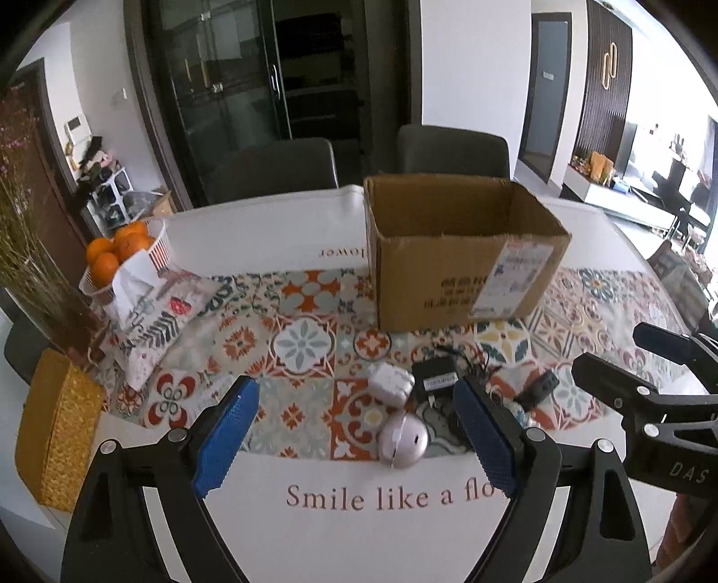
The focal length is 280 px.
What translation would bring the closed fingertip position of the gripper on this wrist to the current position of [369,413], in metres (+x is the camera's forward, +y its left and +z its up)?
(0.165, -0.016, -0.088)

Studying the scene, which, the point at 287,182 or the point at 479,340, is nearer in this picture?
the point at 479,340

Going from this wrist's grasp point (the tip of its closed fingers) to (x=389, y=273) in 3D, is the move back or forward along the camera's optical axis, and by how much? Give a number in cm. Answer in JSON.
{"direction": "forward", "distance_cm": 13.9}

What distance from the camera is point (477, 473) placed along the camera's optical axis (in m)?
0.236

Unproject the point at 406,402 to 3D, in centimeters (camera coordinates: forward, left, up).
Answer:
(30.0, -5.8, -11.2)

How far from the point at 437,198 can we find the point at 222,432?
374mm

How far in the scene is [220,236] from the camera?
1.816ft

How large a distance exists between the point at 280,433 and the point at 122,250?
1.493 feet

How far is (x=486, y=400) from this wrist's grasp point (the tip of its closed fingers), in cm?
6.3

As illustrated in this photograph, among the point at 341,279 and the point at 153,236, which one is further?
the point at 153,236

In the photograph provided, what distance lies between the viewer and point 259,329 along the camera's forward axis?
380mm

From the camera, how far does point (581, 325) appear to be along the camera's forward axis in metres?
0.340

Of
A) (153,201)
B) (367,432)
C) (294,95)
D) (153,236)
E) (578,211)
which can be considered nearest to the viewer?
(367,432)

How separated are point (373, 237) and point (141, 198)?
183.6 cm

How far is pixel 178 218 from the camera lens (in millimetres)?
647

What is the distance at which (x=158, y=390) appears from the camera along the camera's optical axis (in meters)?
0.318

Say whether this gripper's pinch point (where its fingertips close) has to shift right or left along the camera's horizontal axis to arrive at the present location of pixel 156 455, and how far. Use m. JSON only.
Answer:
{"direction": "left", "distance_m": 0.061}

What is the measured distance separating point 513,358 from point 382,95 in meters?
1.549

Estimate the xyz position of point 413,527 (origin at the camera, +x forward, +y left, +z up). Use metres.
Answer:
(0.207, -0.058, -0.224)

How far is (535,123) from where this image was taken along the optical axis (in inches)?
93.97

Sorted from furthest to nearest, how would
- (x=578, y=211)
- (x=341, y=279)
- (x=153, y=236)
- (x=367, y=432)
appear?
1. (x=578, y=211)
2. (x=153, y=236)
3. (x=341, y=279)
4. (x=367, y=432)

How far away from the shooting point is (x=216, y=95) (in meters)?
1.082

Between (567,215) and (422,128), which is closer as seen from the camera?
(567,215)

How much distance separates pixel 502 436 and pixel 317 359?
0.953 feet

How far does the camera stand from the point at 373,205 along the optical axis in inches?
14.23

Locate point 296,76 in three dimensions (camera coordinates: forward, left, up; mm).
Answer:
(2288, 671, 2594)

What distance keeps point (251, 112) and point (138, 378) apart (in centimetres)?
153.5
